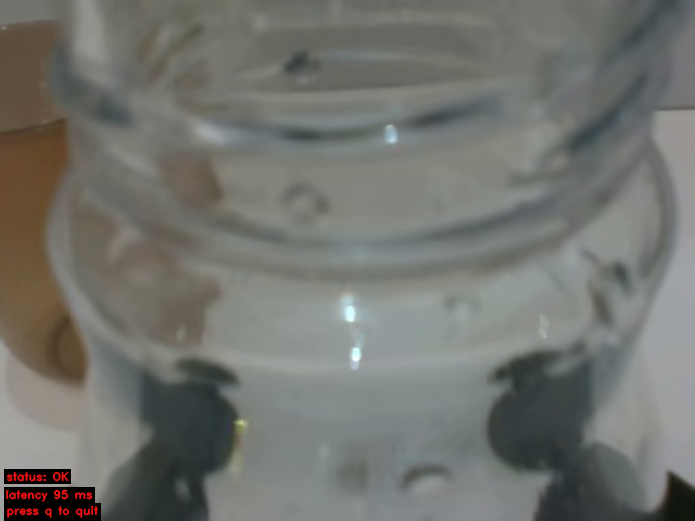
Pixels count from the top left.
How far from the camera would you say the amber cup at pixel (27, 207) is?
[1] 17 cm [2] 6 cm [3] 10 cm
[1] 17 cm
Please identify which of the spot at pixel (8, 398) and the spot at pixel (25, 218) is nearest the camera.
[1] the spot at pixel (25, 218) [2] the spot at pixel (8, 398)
[1] the spot at pixel (25, 218)
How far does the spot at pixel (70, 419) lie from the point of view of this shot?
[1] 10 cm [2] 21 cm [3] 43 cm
[2] 21 cm
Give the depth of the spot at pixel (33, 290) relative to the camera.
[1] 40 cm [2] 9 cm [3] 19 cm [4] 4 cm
[3] 19 cm
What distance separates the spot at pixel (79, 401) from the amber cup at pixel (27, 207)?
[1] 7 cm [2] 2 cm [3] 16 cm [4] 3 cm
[1] 7 cm
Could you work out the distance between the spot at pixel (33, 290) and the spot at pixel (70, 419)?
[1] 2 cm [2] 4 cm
[2] 4 cm
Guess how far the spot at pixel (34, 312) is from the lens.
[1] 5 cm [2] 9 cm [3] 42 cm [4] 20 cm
[4] 20 cm
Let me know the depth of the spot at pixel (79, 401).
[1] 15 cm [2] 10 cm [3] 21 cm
[3] 21 cm
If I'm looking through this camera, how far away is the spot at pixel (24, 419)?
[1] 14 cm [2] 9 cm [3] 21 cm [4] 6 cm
[3] 21 cm
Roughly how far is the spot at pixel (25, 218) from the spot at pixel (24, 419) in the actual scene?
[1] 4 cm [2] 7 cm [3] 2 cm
[2] 7 cm
